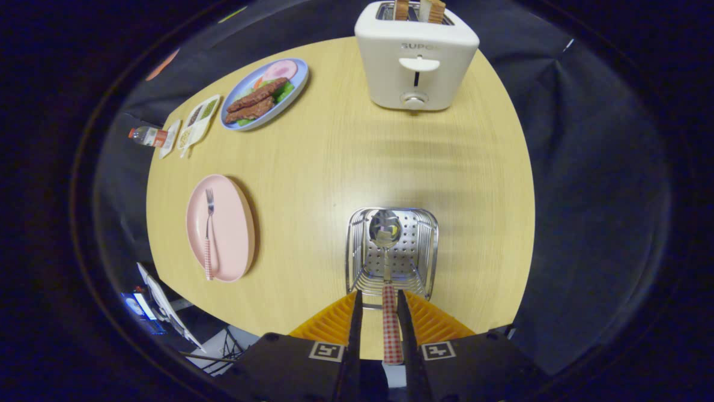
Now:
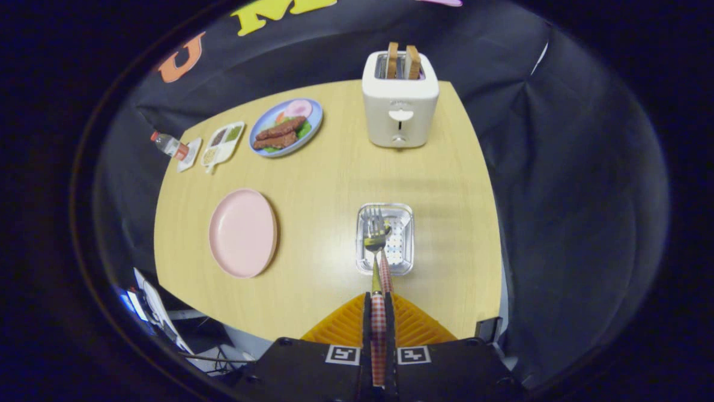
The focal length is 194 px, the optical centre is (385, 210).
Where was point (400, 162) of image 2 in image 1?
[415, 129]
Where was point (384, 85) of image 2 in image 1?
[391, 26]
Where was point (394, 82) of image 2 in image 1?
[407, 24]
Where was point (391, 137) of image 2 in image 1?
[402, 96]
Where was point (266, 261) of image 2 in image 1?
[248, 263]
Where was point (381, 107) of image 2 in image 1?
[388, 53]
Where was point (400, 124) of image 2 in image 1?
[417, 78]
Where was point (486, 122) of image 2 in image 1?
[506, 88]
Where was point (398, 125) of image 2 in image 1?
[414, 79]
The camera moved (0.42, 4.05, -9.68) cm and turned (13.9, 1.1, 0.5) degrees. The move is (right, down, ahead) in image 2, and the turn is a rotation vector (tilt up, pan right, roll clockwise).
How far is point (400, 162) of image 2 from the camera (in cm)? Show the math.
In image 1: (415, 129)
Lens distortion: too large to triangulate
Depth ~ 37.9 cm
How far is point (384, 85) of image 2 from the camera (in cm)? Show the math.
In image 1: (391, 26)
Lens distortion: too large to triangulate
Depth ~ 23.1 cm
